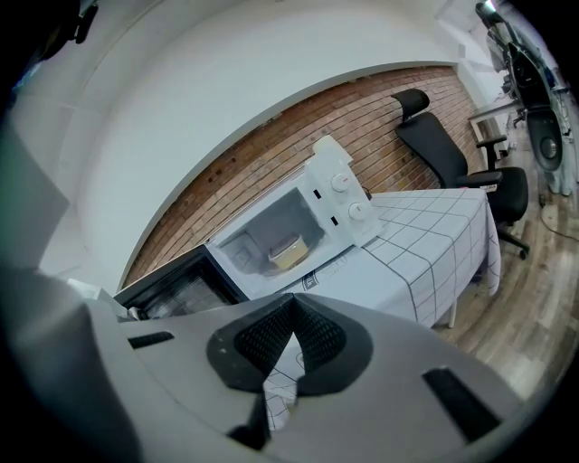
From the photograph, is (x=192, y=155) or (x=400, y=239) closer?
(x=400, y=239)

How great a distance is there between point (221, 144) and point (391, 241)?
2.773 feet

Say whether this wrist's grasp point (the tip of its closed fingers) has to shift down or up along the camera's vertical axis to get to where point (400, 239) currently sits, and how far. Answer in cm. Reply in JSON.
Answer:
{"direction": "up", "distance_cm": 3.0}

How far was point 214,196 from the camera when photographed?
2.584 ft

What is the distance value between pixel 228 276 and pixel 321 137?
2.759 ft

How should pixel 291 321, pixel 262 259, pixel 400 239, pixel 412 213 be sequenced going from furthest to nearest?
1. pixel 262 259
2. pixel 412 213
3. pixel 400 239
4. pixel 291 321

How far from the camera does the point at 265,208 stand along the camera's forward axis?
333mm

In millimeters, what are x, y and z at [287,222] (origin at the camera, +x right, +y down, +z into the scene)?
(-20, -26, 605)

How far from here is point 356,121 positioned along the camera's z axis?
2.218ft

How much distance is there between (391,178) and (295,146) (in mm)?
635

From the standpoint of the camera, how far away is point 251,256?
573 mm

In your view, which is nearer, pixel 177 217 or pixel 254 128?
pixel 254 128

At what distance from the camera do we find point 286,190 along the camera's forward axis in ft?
1.06

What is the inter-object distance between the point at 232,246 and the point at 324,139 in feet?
2.06

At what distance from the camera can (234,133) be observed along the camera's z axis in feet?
1.98

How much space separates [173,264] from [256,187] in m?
0.63

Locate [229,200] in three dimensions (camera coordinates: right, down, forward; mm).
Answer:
(-385, -176, 791)

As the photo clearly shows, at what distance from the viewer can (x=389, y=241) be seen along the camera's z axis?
0.28 m

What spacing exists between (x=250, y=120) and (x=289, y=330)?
2.728 feet

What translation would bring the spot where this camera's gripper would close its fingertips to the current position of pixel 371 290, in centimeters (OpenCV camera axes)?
(14.7, 5.6, 10.2)

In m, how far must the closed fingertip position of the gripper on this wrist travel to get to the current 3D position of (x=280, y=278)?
0.28

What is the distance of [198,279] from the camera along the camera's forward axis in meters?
0.29

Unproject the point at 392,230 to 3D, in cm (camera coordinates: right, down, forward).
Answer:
(25.9, 0.4, 30.6)

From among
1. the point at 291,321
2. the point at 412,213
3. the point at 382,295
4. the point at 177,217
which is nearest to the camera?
the point at 291,321

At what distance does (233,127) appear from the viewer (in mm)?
581

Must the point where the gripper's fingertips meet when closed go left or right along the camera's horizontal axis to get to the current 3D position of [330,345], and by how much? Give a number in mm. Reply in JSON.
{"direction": "right", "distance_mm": 29}

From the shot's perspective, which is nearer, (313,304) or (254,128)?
(313,304)
